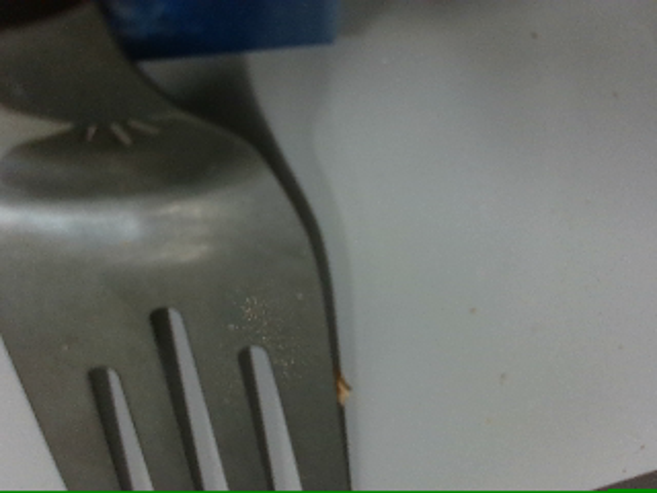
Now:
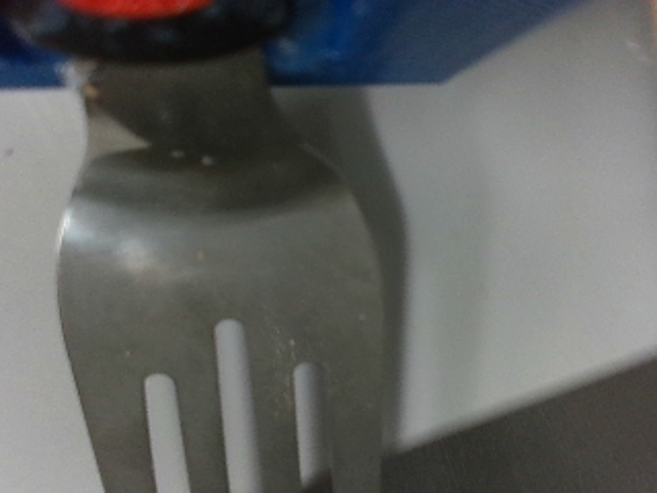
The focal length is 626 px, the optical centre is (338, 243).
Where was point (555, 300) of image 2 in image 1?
[582, 391]
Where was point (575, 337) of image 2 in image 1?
[602, 434]
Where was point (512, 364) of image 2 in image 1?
[527, 460]
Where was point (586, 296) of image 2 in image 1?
[618, 389]
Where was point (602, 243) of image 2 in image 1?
[641, 330]
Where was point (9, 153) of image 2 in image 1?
out of view
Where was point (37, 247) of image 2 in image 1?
out of view
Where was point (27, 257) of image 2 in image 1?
out of view
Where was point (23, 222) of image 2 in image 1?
out of view
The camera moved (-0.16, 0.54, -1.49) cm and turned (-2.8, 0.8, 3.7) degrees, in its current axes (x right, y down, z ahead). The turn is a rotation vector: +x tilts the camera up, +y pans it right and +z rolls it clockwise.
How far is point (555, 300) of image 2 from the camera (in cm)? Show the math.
Same point in image 1: (582, 391)
Lens distortion: small
Without the rotation = (582, 391) rotated by (2.8, -0.8, -3.7) degrees = (578, 343)
Disparity in y = 343 − 300 = 43 px
Pixels from centre = 343 − 243 = 100 px
Depth = (focal length × move down − pixels from centre × move ahead) / disparity = (626 × 0.54 − 100 × (-1.49)) / 43 = (338.04 − (-149)) / 43 = 487.04 / 43 = 11.3 cm
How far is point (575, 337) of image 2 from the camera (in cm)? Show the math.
Same point in image 1: (602, 434)
Lens distortion: small
Without the rotation = (602, 434) rotated by (2.8, -0.8, -3.7) degrees = (599, 383)
Disparity in y = 383 − 337 = 46 px
Pixels from centre = 383 − 243 = 140 px
Depth = (focal length × move down − pixels from centre × move ahead) / disparity = (626 × 0.54 − 140 × (-1.49)) / 46 = (338.04 − (-208.6)) / 46 = 546.64 / 46 = 11.9 cm
